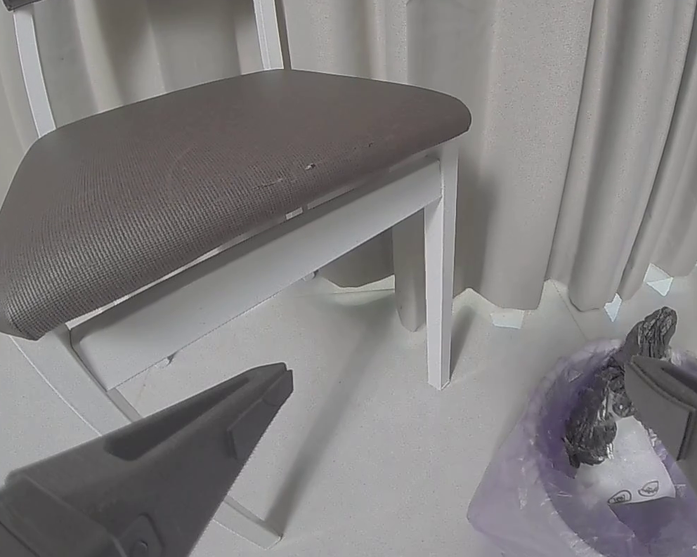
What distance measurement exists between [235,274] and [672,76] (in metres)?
0.560

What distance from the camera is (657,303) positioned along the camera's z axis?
0.587 meters

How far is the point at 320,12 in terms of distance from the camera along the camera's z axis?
0.410m

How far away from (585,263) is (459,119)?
440 millimetres

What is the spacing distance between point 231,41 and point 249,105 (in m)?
0.296

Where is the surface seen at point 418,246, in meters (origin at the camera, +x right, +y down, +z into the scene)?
(0.103, -0.045, 0.536)

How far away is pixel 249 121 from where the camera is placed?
274 mm

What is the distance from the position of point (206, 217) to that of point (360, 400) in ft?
1.518

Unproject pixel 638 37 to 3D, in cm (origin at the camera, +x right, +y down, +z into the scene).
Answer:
(35.6, -29.3, 28.9)

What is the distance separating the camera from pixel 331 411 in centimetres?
57.6

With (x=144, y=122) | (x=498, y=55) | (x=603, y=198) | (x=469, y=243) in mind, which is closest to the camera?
(x=144, y=122)

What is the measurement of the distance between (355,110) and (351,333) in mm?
476

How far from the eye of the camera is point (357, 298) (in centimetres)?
75.3

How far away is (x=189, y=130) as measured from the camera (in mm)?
274

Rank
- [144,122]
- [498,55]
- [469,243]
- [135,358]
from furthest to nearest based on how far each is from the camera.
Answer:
[469,243]
[498,55]
[144,122]
[135,358]

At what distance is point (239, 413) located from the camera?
8.2cm

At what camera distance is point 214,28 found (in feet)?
1.564

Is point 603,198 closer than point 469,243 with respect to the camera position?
Yes

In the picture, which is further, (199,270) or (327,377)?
(327,377)

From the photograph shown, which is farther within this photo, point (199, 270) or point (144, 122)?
point (144, 122)

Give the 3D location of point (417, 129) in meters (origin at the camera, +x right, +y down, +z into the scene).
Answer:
(0.047, -0.107, 0.246)

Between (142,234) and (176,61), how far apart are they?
0.443 meters

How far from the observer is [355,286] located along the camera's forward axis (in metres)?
0.734
